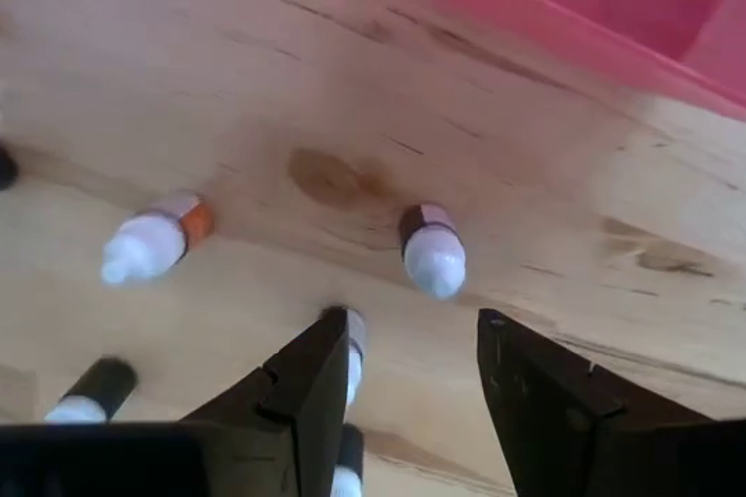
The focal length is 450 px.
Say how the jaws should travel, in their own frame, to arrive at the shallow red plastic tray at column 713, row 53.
Right by 9.4cm, up by 6.5cm, forward by 5.4cm
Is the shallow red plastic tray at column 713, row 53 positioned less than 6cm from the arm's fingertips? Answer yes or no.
No
